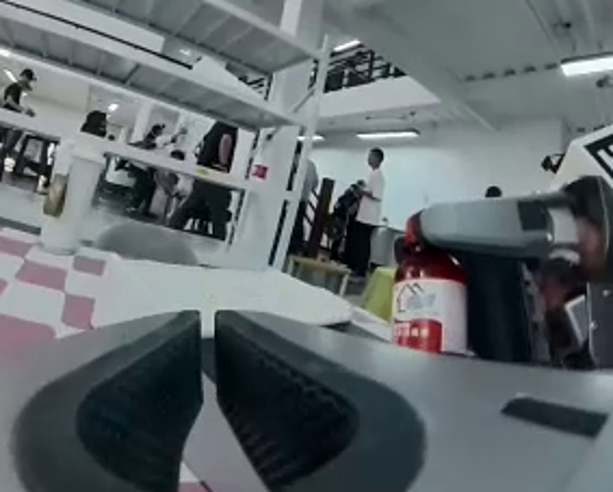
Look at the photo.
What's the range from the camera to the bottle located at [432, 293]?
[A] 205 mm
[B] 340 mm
[A]

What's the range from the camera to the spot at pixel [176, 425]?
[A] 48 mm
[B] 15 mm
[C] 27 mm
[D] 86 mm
[D]

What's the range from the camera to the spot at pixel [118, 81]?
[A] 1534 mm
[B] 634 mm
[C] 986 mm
[A]

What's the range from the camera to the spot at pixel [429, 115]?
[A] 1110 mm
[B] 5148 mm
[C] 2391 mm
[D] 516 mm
[B]

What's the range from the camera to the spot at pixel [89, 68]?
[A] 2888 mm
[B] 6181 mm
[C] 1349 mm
[C]

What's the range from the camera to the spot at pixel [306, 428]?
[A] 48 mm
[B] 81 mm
[B]

